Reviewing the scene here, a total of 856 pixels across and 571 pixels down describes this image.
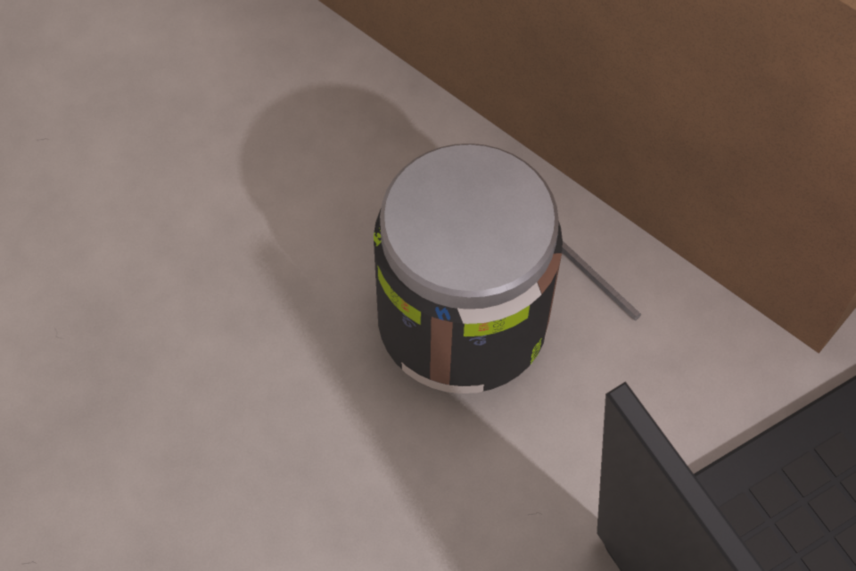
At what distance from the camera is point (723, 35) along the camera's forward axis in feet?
1.838

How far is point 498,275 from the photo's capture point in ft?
1.913

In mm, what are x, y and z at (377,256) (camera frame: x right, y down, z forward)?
(-22, -13, 609)

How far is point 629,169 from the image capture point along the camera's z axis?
26.76 inches

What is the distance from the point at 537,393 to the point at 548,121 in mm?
139

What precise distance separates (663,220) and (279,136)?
20.8 centimetres

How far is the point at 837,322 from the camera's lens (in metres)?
0.648

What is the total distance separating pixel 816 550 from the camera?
619 millimetres

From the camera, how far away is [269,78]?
0.754 m

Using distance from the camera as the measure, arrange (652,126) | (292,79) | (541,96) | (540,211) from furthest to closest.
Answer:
(292,79) > (541,96) > (652,126) > (540,211)

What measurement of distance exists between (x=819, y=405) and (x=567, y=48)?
20.6 centimetres

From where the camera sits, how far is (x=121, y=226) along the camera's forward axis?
2.329ft

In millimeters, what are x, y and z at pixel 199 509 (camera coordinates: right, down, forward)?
(-106, 104, 639)

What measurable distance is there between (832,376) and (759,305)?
4.9cm

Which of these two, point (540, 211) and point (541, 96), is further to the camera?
point (541, 96)

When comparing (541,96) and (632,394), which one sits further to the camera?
(541,96)

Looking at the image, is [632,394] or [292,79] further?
[292,79]

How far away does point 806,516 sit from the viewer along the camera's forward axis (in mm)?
626

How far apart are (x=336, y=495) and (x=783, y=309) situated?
0.234 metres

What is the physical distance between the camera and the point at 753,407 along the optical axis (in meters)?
0.665

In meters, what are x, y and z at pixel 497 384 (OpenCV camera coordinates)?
(0.033, 0.047, 0.659)

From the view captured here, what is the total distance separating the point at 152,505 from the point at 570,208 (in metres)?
0.258

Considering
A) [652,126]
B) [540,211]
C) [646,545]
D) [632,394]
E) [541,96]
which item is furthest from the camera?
[541,96]
